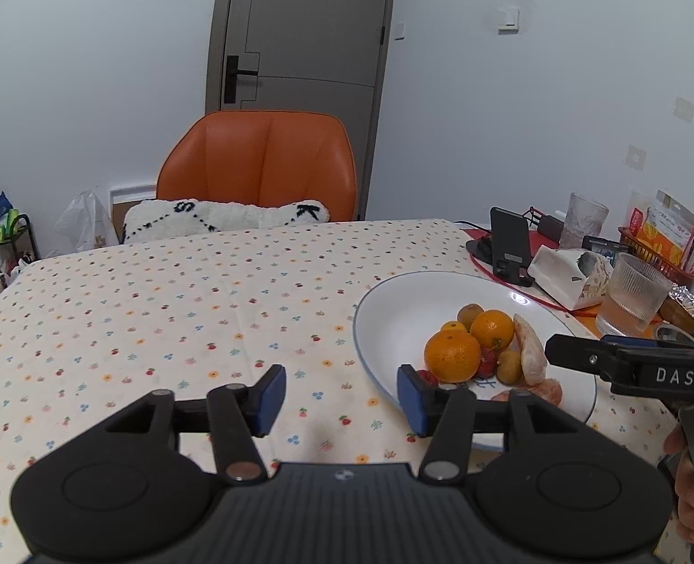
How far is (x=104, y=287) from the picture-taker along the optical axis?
0.996 ft

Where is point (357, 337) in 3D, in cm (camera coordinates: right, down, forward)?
(0.7, 3.8, 22.7)

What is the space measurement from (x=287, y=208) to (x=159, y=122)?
1095 mm

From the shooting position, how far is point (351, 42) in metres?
1.391

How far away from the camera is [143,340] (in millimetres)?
249

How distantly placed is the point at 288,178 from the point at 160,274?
465mm

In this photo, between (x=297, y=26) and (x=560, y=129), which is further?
(x=297, y=26)

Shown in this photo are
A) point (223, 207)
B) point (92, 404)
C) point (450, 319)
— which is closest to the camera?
point (92, 404)

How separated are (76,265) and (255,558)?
457 mm

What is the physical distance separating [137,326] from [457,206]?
1193mm

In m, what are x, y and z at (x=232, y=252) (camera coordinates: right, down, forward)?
(-0.141, -0.038, 0.402)

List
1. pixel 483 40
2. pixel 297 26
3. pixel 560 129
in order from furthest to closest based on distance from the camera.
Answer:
pixel 297 26
pixel 483 40
pixel 560 129

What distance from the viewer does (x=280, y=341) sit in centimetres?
27.0

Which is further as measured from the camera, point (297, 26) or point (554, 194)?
point (297, 26)

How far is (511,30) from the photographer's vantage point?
0.788 metres

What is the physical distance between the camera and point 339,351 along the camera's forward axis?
0.272 metres

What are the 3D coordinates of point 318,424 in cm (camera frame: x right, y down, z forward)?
(-1.8, 9.3, 20.7)

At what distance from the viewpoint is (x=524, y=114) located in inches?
33.88

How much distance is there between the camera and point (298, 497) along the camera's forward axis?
0.166 ft

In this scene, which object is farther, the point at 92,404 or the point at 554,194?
the point at 554,194

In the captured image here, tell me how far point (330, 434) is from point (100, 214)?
1.512 m

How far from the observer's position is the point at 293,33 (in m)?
1.270

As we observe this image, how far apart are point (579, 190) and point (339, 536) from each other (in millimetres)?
995
